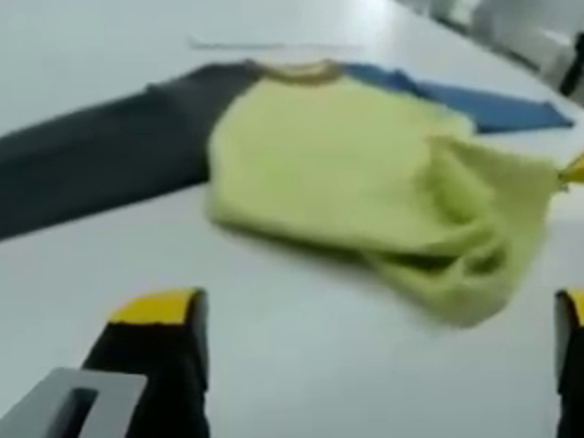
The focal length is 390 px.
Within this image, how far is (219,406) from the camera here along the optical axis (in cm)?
16.7

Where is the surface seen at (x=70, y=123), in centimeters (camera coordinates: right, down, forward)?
(-20.1, -7.0, 29.6)

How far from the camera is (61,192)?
239 millimetres

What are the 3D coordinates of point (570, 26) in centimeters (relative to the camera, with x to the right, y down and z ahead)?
(310.2, -207.6, 312.1)

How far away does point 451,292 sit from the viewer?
217 millimetres

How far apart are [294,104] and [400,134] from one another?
115 mm

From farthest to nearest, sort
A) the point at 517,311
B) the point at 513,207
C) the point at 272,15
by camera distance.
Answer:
the point at 272,15 > the point at 513,207 > the point at 517,311

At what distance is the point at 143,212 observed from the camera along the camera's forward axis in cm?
24.8

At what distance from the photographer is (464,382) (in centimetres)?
18.9

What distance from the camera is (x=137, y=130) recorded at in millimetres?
310

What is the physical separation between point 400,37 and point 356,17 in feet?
0.402

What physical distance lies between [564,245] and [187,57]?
471 millimetres

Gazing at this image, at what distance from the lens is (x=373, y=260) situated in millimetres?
243

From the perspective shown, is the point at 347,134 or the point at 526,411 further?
the point at 347,134

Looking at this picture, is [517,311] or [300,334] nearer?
[300,334]

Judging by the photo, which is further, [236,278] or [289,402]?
[236,278]

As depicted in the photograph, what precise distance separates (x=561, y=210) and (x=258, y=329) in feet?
1.066

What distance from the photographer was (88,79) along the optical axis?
35.9cm

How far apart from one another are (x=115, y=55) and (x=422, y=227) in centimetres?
39.8

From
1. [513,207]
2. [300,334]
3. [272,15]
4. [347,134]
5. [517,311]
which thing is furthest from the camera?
[272,15]

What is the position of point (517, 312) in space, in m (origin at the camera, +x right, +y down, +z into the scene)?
(0.148, 0.072, 0.229)

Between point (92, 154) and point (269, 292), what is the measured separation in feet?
0.580

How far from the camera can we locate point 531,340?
0.695 feet
